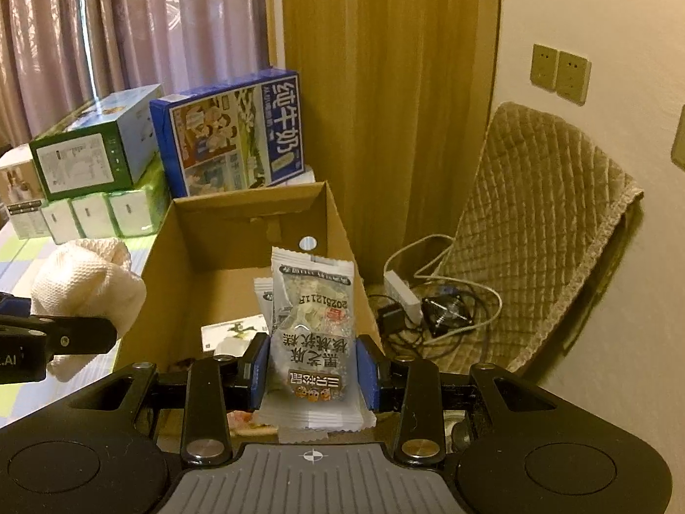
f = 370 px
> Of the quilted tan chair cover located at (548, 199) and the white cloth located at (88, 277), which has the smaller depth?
The white cloth, it seems.
